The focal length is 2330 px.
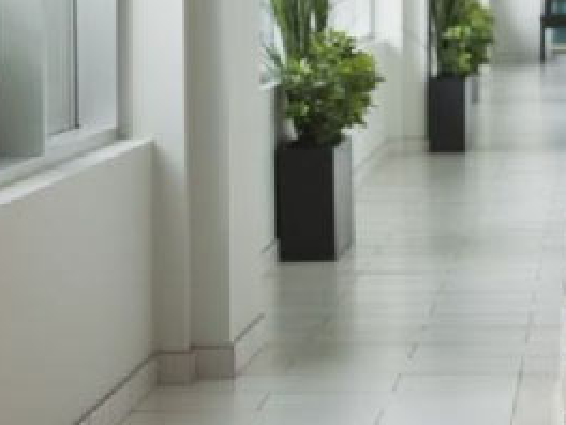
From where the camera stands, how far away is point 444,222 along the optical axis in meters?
10.8

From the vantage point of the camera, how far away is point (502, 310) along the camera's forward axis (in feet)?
25.9

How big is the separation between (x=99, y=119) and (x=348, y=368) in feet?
3.56

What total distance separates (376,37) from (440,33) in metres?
0.82

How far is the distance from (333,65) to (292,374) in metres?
2.98

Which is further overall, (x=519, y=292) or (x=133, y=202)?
(x=519, y=292)

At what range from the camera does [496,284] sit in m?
8.58

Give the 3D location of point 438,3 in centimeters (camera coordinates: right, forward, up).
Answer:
(102, 1529, 138)

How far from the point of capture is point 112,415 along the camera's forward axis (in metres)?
5.89

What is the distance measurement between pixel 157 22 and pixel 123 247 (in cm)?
74

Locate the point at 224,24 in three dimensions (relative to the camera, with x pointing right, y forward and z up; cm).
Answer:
(-17, 659, 53)

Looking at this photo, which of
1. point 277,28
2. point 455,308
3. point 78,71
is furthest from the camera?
point 277,28

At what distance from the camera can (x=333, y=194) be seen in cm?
944

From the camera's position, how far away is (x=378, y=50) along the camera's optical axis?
13882 millimetres

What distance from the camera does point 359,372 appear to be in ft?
22.0

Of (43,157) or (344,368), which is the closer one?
(43,157)

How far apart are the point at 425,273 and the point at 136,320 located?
9.22 ft

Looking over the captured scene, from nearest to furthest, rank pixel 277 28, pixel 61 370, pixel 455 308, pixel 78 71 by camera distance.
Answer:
pixel 61 370
pixel 78 71
pixel 455 308
pixel 277 28

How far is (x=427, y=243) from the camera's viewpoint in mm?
9901

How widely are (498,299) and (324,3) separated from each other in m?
1.98

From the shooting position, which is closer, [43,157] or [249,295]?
[43,157]

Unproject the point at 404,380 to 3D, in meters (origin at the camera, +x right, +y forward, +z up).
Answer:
(0.34, 6.55, -0.47)

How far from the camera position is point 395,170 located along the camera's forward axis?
532 inches
